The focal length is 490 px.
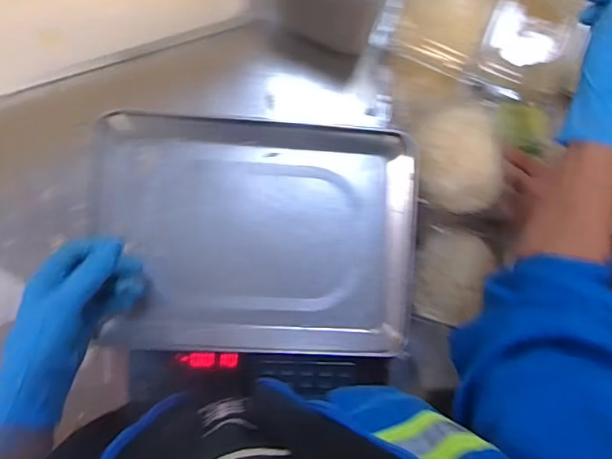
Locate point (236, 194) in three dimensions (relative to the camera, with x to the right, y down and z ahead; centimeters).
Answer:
(-7.5, -3.8, 54.0)

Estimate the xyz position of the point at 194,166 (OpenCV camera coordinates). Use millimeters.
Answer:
(-118, -67, 531)

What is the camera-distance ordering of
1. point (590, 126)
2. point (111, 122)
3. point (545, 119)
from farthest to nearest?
point (545, 119) → point (111, 122) → point (590, 126)

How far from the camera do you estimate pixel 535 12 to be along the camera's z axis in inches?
20.70

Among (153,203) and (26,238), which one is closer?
(153,203)

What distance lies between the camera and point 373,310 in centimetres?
52.0

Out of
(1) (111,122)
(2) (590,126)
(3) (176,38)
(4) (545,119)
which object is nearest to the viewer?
(2) (590,126)

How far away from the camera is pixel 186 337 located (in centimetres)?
54.2

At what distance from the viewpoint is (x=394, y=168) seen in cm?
50.9

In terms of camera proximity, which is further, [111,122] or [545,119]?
[545,119]

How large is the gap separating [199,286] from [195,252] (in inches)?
1.43

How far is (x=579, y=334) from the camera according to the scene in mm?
379

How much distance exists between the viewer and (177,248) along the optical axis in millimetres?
535

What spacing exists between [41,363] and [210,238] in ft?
0.65

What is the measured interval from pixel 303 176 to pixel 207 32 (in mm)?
243

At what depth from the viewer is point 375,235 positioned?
0.52 m

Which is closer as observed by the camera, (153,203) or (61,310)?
(61,310)

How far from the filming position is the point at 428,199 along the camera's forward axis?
532 mm

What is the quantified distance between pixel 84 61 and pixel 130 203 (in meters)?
0.24

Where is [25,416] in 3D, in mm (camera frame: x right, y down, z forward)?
(-216, 145, 395)

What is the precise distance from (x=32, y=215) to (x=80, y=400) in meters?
0.23

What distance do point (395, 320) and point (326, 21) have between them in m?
0.34

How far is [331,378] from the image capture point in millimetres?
561
